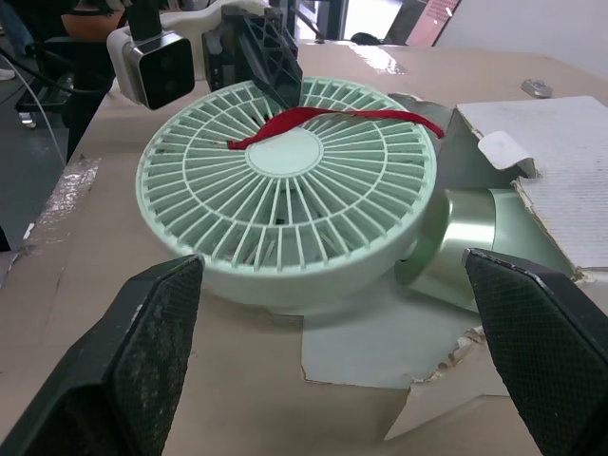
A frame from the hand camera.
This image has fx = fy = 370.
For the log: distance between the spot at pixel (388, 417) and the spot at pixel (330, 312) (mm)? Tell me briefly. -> Estimated: 59 millimetres.
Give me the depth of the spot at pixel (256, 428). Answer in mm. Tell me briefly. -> Its depth is about 150 millimetres.
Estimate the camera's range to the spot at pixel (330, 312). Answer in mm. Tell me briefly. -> Roughly 198 millimetres.
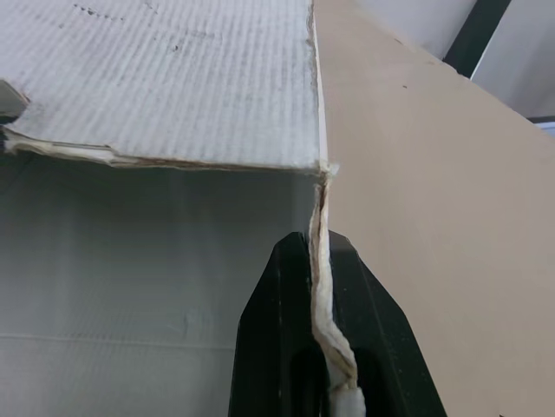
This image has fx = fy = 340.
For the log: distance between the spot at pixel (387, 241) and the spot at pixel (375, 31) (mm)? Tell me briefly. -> Estimated: 305 millimetres.
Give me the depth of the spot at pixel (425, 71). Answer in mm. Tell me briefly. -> Its depth is about 307 millimetres.
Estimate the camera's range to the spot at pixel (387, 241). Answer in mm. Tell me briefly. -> Roughly 158 millimetres.
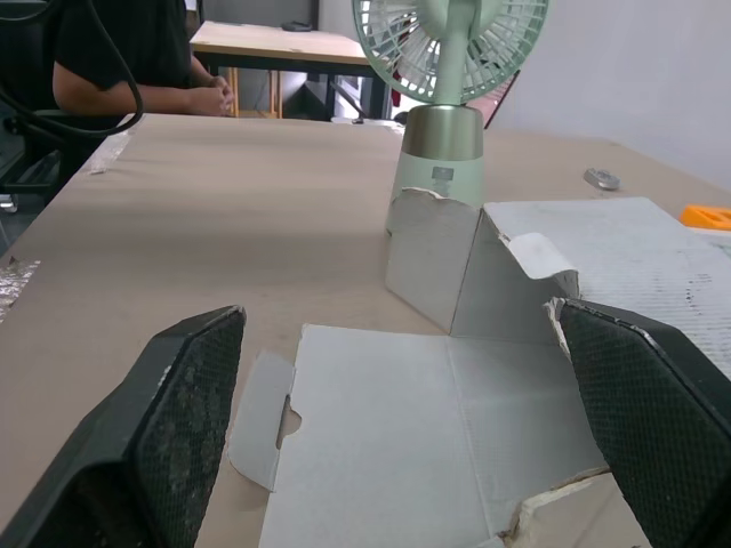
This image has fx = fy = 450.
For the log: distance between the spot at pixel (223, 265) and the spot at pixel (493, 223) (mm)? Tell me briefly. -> Estimated: 184 millimetres.
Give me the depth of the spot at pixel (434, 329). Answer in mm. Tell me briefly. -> Its depth is about 264 millimetres.
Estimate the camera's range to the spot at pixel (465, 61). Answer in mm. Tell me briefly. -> Roughly 317 millimetres.
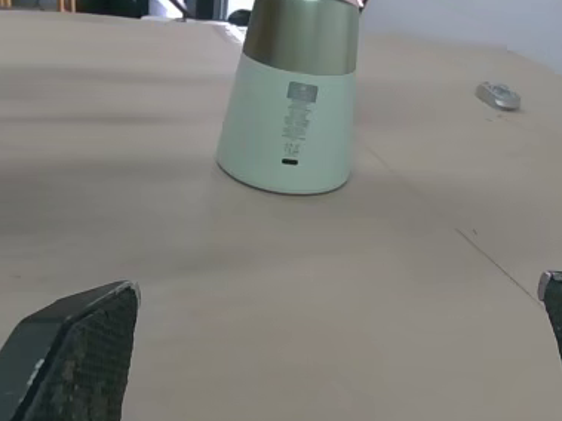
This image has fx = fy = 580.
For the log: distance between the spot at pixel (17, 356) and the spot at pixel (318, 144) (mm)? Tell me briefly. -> Estimated: 263 millimetres.
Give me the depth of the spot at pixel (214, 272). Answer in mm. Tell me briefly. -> Its depth is about 251 millimetres.
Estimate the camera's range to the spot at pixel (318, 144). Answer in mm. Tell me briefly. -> Roughly 320 millimetres.
